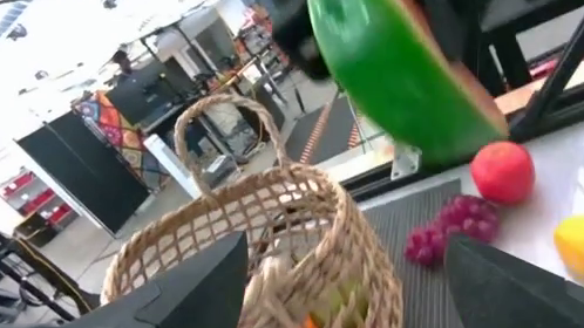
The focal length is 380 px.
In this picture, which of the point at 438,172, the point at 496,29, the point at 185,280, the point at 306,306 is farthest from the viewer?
the point at 496,29

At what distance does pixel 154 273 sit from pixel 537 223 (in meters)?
0.453

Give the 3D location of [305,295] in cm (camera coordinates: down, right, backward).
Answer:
(9.5, 1.0, -26.9)

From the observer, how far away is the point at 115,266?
16.10 inches

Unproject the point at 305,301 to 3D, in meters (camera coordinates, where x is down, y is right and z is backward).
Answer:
(0.099, 0.010, -0.269)

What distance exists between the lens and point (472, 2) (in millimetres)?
215

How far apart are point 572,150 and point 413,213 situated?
0.220m

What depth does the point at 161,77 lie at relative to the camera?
400.1 cm

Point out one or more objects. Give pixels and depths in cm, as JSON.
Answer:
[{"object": "basket", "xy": [276, 273], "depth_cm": 26.2}]

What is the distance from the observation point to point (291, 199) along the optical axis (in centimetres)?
48.2

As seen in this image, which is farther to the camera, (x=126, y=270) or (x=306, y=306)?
(x=126, y=270)

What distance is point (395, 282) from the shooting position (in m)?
0.363

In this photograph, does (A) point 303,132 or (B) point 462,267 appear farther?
(A) point 303,132

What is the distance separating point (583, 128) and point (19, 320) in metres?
4.060

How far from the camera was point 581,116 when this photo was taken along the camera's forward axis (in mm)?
490

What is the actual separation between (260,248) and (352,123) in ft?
9.538

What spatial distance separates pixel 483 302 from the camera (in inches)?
3.19

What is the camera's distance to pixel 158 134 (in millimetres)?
4004
